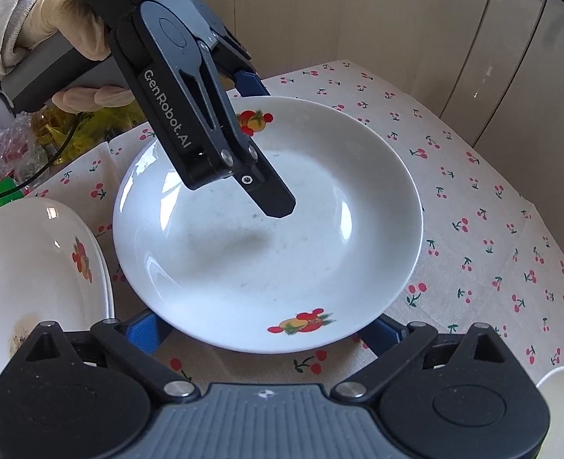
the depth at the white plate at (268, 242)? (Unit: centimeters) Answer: 16.0cm
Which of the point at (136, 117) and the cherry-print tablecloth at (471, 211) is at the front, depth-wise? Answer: the cherry-print tablecloth at (471, 211)
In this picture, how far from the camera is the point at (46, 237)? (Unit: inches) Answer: 5.6in
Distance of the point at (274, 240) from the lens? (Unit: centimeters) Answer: 16.1cm
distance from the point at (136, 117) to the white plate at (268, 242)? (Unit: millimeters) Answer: 1059mm
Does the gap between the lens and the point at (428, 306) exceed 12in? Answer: no
